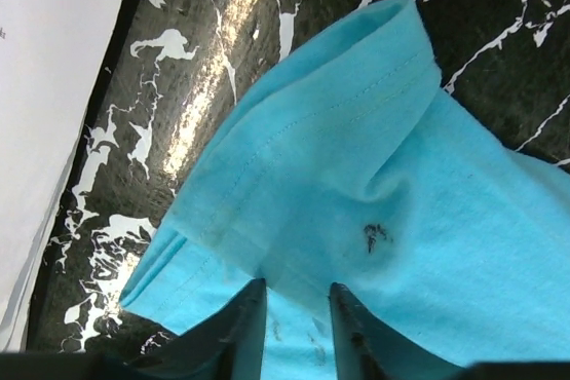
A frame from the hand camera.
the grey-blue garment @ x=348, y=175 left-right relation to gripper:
right
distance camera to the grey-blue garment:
0.138 metres
